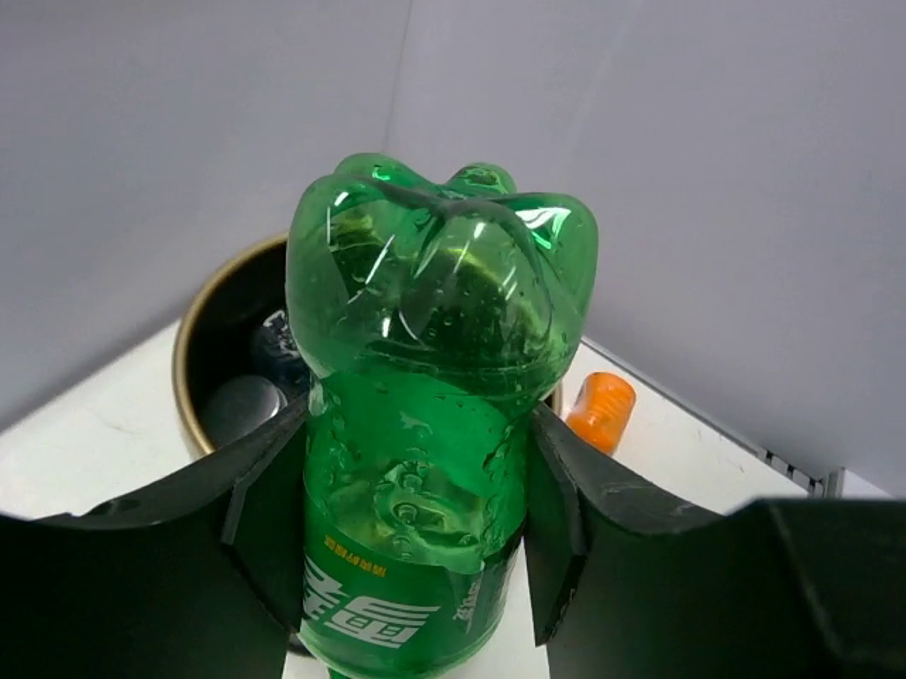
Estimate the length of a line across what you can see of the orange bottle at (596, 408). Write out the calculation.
Physical size ≈ 5.7 cm
Edge pixels: (578, 399), (626, 422)
Size in pixels = √((626 − 578)² + (422 − 399)²) = 53 px
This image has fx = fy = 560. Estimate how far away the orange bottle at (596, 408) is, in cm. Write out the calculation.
Depth = focal length × physical size ÷ size in pixels = 560 × 5.7 ÷ 53 = 60.2 cm
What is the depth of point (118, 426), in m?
0.521
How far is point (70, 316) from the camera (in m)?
0.507
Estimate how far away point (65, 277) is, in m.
0.479
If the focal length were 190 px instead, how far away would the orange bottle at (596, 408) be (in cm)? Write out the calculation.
Depth = focal length × physical size ÷ size in pixels = 190 × 5.7 ÷ 53 = 20.4 cm
